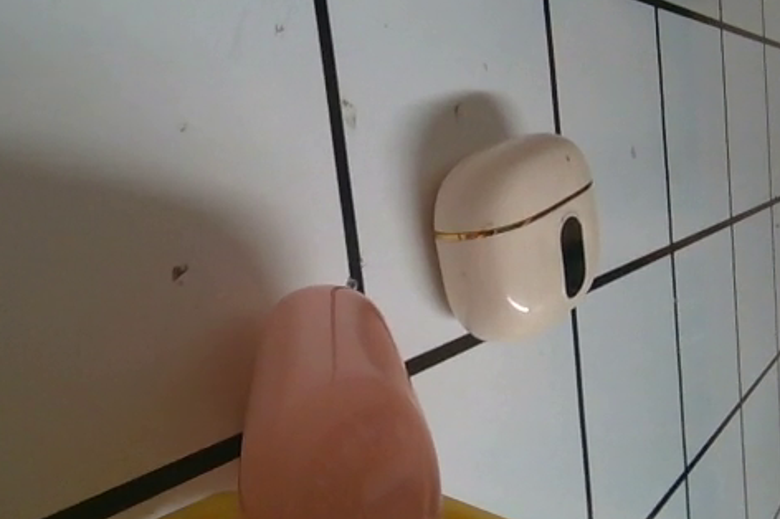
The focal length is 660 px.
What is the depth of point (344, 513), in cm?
6.2
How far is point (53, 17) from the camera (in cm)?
9.0
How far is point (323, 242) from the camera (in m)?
0.128
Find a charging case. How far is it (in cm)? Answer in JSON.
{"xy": [516, 237], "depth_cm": 13.8}
